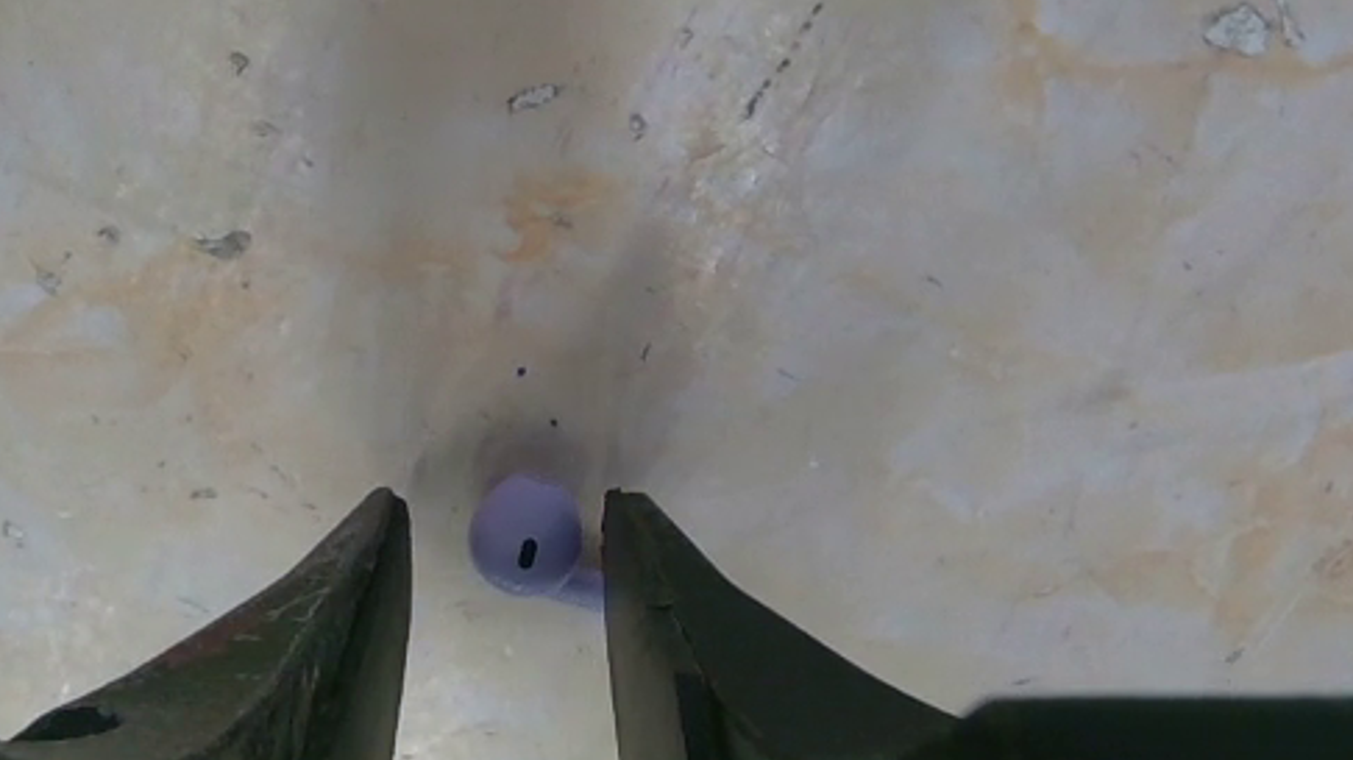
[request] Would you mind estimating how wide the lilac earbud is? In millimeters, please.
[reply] 15 mm
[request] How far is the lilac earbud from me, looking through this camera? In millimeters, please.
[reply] 147 mm
